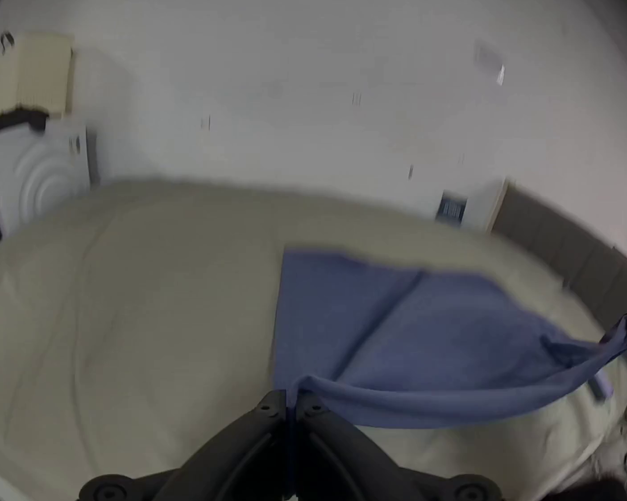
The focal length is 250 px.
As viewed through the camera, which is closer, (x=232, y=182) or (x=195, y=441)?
(x=195, y=441)

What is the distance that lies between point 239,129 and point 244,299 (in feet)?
3.035

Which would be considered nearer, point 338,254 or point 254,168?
point 338,254

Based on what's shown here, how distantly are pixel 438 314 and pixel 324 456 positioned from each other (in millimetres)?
400

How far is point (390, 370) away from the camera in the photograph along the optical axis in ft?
0.876

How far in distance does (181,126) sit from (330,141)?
0.683 meters

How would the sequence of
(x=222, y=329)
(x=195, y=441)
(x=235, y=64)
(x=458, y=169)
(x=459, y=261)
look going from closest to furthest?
(x=195, y=441), (x=222, y=329), (x=459, y=261), (x=235, y=64), (x=458, y=169)

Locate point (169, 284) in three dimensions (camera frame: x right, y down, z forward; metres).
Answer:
(-0.235, 0.051, 0.367)

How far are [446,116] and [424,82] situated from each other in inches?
7.90

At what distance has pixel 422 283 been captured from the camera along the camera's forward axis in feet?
1.615

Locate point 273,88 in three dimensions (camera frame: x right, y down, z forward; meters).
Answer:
(-0.153, -0.712, 0.960)

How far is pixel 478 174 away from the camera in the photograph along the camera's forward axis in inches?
47.09

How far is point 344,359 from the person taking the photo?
282mm

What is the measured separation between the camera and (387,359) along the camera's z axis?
284 millimetres

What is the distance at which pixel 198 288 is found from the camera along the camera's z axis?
374mm

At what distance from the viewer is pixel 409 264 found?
60.7 cm

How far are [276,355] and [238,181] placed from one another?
3.293 ft

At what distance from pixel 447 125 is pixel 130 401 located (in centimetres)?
147.8

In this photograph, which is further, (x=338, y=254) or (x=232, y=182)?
(x=232, y=182)

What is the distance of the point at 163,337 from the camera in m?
0.272

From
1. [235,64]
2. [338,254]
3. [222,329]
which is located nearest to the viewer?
[222,329]

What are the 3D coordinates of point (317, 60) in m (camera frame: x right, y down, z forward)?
(0.036, -0.833, 0.920)

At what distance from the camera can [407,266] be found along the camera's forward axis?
58.0 centimetres
